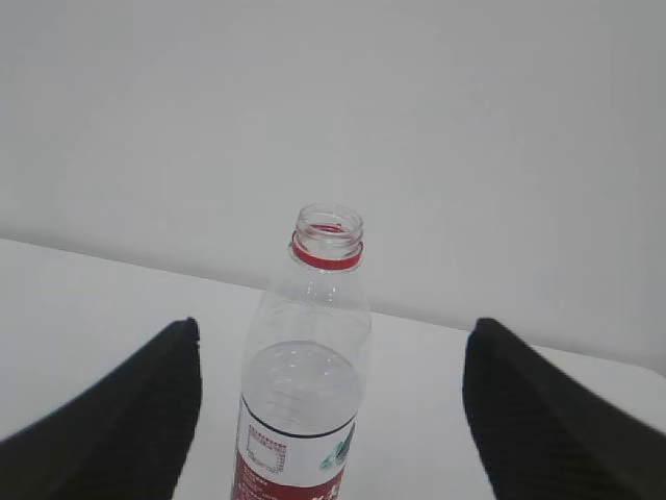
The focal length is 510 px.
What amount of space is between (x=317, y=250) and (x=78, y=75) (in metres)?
0.368

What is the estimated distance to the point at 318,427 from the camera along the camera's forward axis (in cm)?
24.0

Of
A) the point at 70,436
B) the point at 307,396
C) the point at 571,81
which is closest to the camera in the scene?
the point at 70,436

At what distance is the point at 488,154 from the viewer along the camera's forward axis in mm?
454

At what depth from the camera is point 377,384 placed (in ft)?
1.479

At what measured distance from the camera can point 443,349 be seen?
1.661 ft

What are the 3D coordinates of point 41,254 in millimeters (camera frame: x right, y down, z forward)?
(-309, 25, 540)

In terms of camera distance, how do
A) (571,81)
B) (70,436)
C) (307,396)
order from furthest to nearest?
(571,81), (307,396), (70,436)

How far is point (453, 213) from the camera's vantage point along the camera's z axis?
1.597 ft

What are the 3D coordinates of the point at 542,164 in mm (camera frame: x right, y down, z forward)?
(183, -59, 452)

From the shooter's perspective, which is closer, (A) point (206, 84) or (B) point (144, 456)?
(B) point (144, 456)

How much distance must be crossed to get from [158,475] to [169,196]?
1.490 feet

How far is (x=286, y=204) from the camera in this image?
505mm

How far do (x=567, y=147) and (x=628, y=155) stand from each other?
5.1 cm

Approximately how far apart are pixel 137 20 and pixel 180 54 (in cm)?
4.2

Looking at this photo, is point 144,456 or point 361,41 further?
point 361,41

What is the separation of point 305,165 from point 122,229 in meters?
0.216

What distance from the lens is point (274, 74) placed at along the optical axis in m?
0.442

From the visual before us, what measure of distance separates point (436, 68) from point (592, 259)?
0.241 meters

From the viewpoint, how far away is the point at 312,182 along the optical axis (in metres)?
0.489

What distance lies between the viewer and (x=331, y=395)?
0.777 feet

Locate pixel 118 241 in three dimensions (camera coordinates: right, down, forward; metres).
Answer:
(-0.234, 0.011, 0.552)

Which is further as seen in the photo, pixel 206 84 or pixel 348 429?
pixel 206 84
